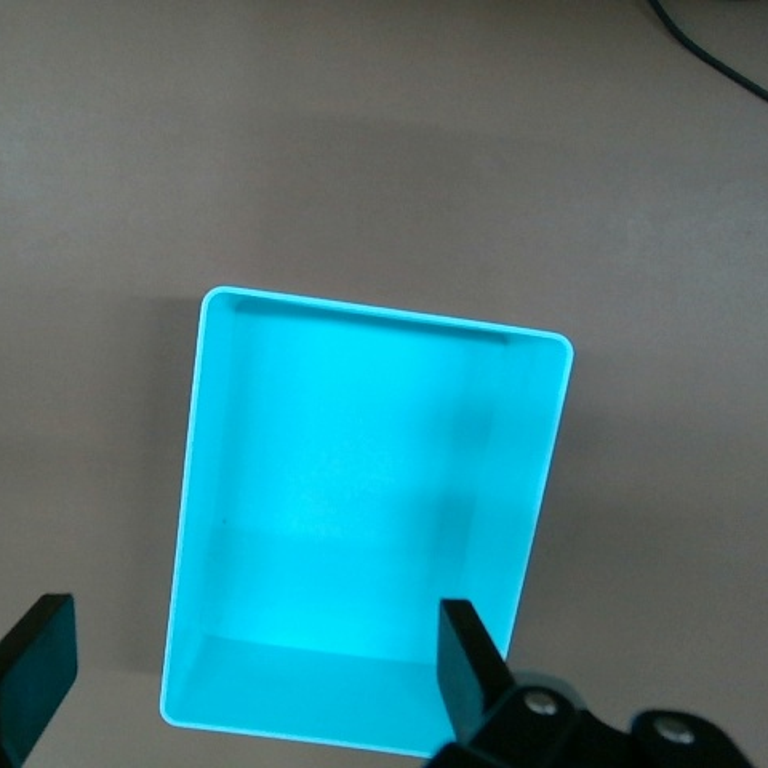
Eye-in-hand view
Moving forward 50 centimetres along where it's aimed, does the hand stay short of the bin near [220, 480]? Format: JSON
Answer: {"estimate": false}
